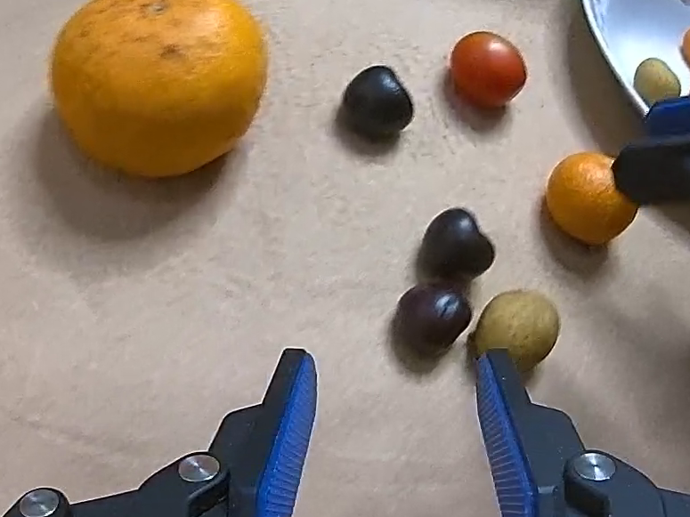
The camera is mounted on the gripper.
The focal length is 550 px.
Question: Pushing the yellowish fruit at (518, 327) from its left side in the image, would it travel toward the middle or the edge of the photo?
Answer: the edge

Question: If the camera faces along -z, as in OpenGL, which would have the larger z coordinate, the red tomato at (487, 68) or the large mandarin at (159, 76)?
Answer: the large mandarin

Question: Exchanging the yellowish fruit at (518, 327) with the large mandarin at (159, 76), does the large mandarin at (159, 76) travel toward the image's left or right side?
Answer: right

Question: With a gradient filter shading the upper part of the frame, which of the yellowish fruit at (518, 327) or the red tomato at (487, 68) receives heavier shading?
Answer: the red tomato

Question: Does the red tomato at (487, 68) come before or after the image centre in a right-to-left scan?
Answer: before

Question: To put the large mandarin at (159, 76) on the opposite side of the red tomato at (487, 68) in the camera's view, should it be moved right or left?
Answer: right

